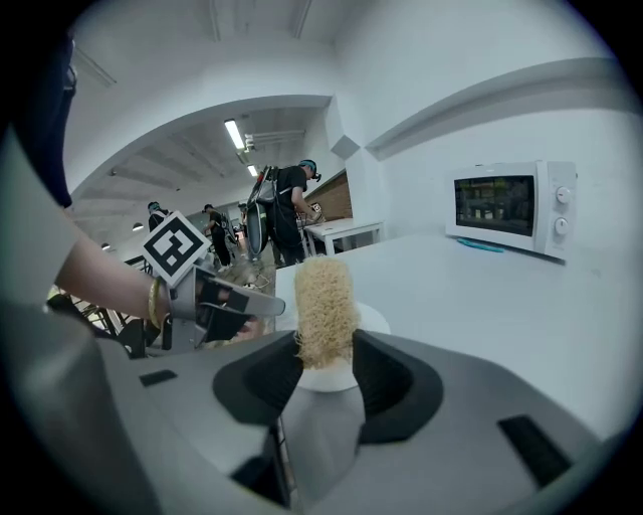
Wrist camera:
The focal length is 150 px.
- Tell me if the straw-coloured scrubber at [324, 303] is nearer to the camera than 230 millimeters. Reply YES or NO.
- YES
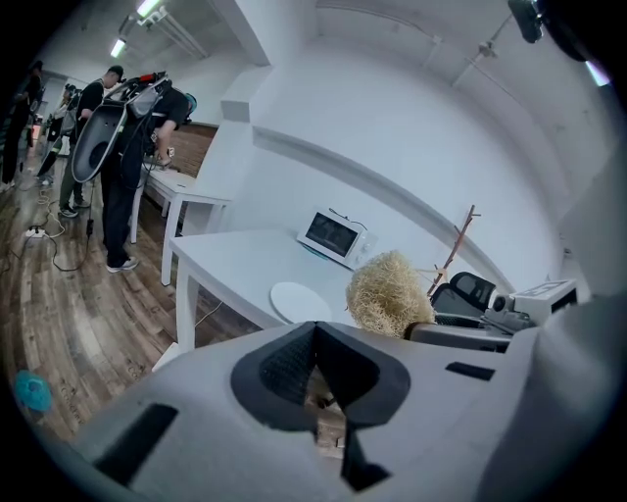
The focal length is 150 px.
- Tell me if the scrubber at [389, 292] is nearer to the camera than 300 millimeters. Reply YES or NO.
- YES
